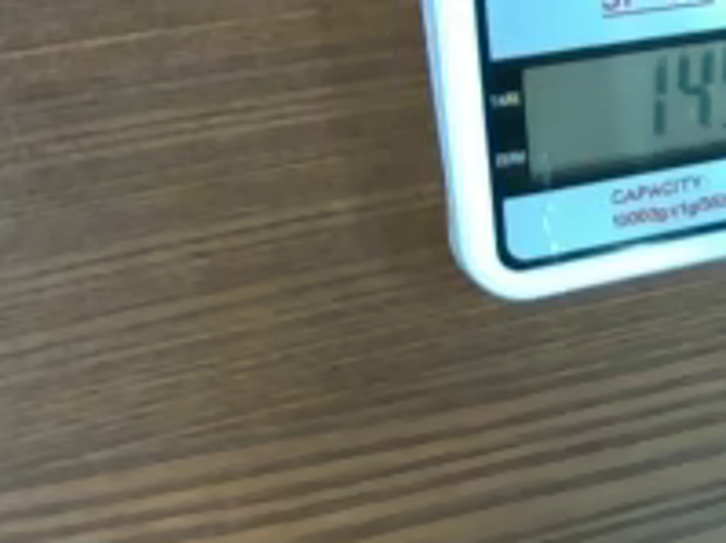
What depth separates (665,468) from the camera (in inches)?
9.68

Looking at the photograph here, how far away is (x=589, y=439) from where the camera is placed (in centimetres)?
24.1

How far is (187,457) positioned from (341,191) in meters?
0.056

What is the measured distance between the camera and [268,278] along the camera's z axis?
22.1 cm

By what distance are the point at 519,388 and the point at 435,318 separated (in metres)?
0.023

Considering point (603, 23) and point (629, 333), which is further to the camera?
point (629, 333)

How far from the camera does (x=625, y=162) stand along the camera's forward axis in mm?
213

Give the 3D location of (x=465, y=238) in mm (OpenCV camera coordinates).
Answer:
(19, -6, 211)

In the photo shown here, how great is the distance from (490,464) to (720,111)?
3.27 inches

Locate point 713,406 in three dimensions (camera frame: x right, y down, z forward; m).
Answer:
(0.075, 0.029, 0.245)

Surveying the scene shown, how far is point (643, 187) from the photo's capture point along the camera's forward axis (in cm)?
21.5

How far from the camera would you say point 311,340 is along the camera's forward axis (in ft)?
0.737

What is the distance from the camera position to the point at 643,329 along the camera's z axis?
238 millimetres

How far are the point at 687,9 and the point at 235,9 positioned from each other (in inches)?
3.08

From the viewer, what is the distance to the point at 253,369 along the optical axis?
22.3 centimetres

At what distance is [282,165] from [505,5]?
4.9cm

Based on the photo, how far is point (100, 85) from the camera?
209 mm

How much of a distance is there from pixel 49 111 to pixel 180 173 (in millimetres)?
23

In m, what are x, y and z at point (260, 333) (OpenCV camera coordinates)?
(-0.018, 0.012, 0.222)

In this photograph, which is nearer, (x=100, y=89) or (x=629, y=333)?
(x=100, y=89)
